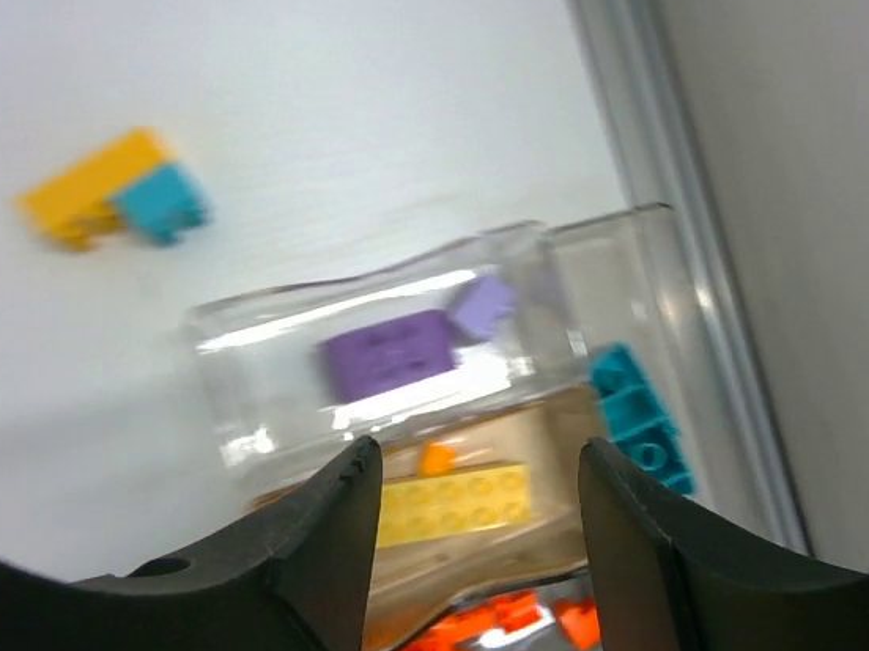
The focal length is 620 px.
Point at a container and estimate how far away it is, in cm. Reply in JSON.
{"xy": [236, 376], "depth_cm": 30.5}
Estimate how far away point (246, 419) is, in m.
0.305
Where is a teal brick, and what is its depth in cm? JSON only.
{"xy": [638, 420], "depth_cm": 30.4}
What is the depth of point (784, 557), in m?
0.077
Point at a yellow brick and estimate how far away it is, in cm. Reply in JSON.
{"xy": [454, 505], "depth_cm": 31.1}
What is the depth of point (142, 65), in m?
0.302
